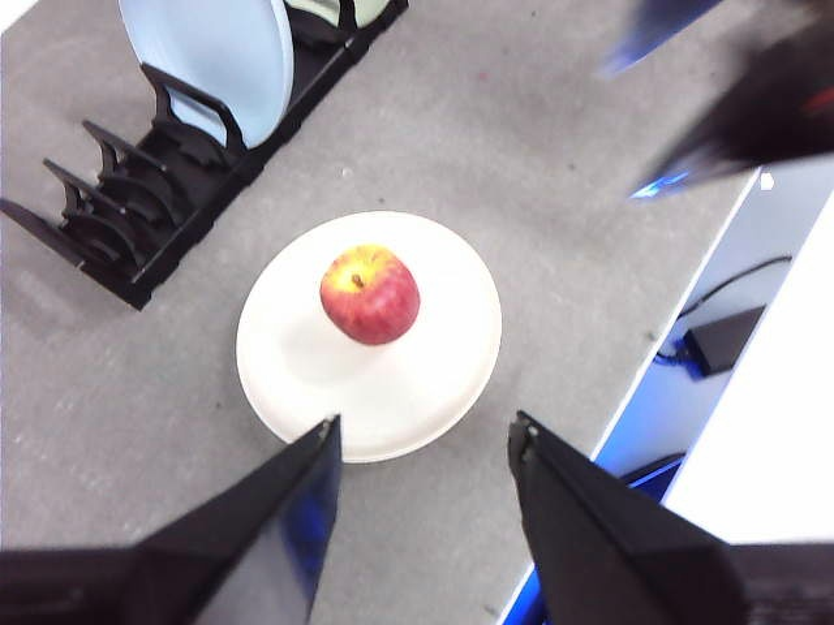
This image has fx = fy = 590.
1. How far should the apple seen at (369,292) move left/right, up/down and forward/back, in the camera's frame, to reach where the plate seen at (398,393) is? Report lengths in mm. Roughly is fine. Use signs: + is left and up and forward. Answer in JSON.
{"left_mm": -17, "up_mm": -75, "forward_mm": 43}
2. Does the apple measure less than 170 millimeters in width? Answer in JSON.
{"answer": true}
